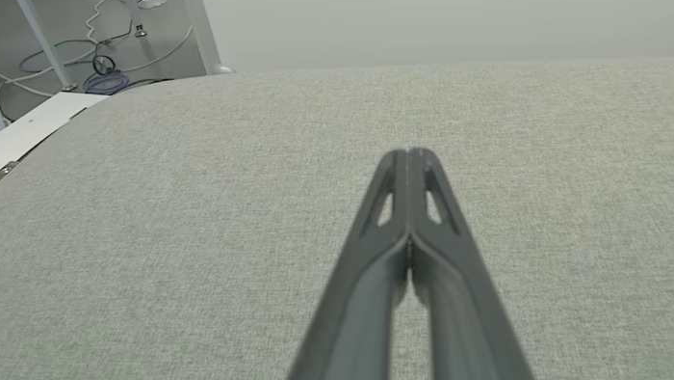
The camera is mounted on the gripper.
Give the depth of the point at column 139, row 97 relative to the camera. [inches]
Approximately 19.2 inches.
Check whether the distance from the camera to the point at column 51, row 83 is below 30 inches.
No.
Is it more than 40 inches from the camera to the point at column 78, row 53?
Yes.
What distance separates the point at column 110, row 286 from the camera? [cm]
Approximately 28.8 centimeters.
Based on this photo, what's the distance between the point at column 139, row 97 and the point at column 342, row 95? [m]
Approximately 0.217 meters.
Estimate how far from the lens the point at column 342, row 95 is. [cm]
Approximately 41.4 centimeters.
